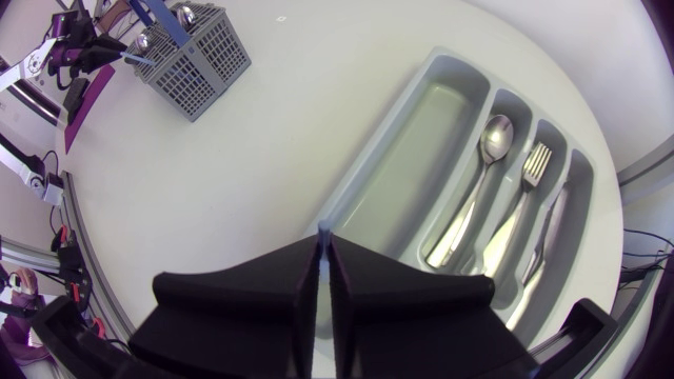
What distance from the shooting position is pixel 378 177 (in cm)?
26.1

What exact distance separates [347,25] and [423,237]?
1.179ft

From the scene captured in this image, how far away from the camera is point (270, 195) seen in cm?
27.6

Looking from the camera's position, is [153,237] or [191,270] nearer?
[191,270]

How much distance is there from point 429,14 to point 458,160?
13.13 inches

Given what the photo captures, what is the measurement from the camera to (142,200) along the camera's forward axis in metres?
0.308

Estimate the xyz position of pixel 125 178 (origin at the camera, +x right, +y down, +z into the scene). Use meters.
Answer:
(-0.379, 0.002, 0.332)

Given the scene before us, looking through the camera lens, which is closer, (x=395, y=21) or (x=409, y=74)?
(x=409, y=74)

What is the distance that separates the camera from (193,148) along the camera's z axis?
31.9 cm

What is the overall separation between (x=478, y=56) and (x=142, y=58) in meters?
0.533

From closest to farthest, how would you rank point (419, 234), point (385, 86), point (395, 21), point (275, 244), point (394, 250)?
point (419, 234) → point (394, 250) → point (275, 244) → point (385, 86) → point (395, 21)

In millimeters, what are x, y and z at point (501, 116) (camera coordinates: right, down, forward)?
(213, -75, 229)

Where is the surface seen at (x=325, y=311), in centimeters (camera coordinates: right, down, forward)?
(-0.1, 13.7, 21.8)

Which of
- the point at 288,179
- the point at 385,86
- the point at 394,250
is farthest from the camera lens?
the point at 385,86

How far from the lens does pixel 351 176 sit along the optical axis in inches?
8.49

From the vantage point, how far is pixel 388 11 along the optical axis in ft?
1.174

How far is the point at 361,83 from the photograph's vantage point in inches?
12.10

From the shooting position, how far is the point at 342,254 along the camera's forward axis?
77 millimetres

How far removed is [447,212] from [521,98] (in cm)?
16.9

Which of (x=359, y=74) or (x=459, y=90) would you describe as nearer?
(x=459, y=90)

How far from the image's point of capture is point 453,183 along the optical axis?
196 millimetres

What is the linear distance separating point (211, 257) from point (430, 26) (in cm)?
49.3

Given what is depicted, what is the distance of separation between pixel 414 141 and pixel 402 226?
101 mm
